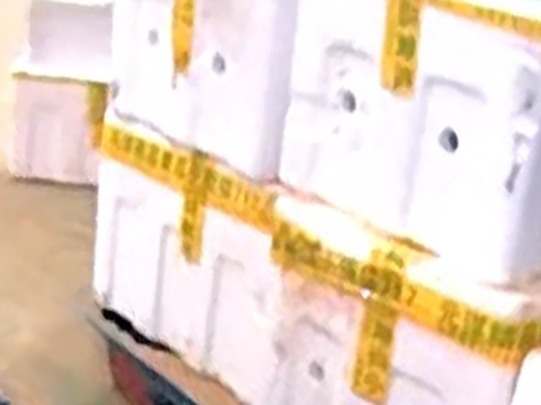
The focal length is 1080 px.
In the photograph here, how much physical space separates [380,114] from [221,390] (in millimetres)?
543

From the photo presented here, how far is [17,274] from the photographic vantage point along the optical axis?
2.046 meters

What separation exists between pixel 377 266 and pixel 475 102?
24.3 centimetres

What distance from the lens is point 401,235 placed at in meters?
1.304

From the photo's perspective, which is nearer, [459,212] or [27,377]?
[459,212]

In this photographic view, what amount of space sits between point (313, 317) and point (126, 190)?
50.8 cm

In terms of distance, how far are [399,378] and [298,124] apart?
1.211 ft

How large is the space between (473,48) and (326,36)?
242mm

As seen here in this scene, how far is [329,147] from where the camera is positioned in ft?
4.588

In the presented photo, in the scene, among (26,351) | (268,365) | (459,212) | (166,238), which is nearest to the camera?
(459,212)

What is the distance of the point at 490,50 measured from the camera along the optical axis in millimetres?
1165

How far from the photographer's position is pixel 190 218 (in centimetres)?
165.0

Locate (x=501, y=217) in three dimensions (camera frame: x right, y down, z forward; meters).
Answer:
(0.256, 0.017, 1.196)

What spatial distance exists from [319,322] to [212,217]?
0.285 m

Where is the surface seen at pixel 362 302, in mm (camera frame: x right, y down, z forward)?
(113, 123, 1322)

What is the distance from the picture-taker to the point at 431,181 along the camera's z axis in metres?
1.266

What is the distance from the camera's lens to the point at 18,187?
9.177 ft

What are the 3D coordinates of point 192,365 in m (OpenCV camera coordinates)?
(-0.123, 0.254, 1.683)

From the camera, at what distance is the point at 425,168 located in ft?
4.152

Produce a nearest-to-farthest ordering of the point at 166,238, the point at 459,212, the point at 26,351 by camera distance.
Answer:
the point at 459,212 < the point at 166,238 < the point at 26,351

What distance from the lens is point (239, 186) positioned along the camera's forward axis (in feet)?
5.004

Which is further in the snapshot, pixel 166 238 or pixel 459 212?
pixel 166 238
